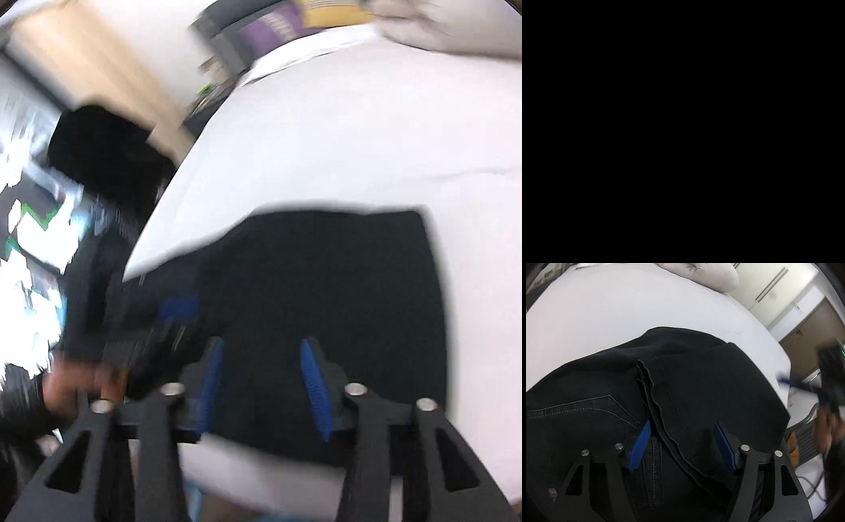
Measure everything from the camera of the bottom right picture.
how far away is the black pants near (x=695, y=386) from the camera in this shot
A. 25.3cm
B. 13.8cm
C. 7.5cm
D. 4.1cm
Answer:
B. 13.8cm
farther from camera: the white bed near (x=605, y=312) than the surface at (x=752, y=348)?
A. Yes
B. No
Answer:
B. No
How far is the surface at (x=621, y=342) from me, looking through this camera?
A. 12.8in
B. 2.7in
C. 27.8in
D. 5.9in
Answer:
D. 5.9in
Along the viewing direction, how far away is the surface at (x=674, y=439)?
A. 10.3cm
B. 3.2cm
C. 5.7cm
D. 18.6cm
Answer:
A. 10.3cm
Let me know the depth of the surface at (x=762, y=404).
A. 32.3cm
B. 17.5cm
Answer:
B. 17.5cm
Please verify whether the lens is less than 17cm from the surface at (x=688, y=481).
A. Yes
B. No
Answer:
A. Yes
